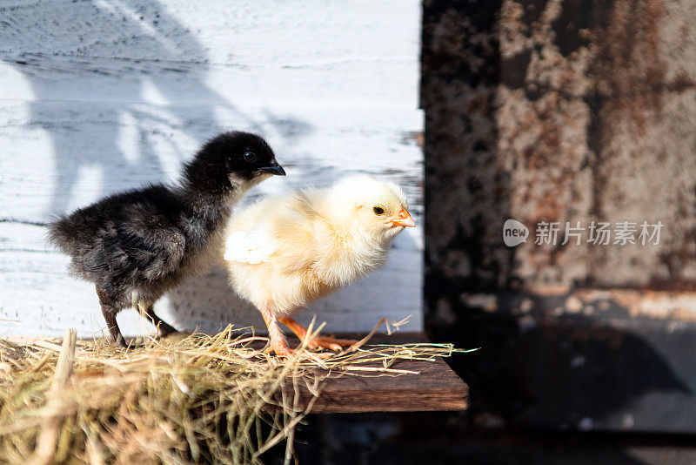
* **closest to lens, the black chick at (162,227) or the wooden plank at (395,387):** The wooden plank.
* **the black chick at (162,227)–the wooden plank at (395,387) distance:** 4.7 in.
